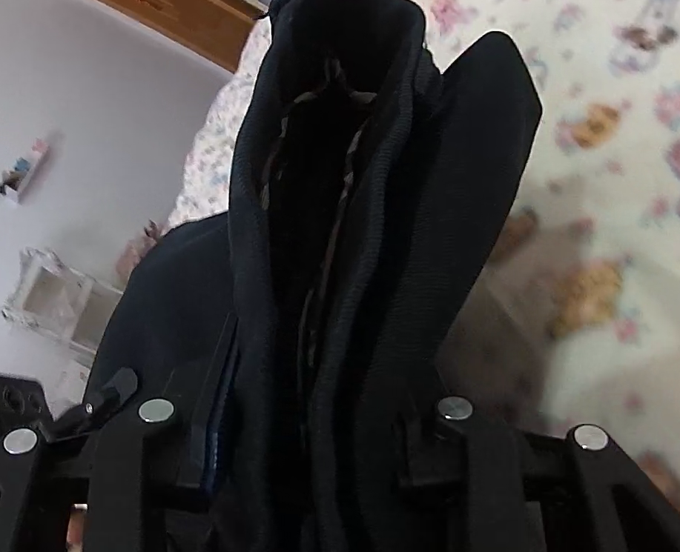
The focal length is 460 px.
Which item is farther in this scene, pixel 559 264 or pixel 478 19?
pixel 478 19

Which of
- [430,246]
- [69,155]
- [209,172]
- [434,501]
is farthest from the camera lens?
[69,155]

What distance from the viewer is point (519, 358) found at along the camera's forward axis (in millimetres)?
155

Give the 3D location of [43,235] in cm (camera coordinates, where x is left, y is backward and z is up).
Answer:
(168.5, -221.0, 17.9)

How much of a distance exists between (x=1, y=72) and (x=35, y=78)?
263mm

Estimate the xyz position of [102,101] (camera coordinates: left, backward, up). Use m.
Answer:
(1.608, -2.629, 1.142)

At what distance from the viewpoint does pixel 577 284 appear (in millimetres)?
144

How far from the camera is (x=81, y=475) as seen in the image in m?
0.066

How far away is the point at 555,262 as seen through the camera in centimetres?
15.6

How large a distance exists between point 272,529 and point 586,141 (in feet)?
0.559

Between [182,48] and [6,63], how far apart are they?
1.438 metres

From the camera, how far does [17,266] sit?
6.798 feet

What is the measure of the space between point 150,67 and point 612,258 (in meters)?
3.534

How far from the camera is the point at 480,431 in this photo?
0.077m

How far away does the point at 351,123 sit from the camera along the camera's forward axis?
0.354 feet

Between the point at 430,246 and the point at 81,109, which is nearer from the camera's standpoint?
the point at 430,246

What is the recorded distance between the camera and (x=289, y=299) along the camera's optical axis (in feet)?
0.332
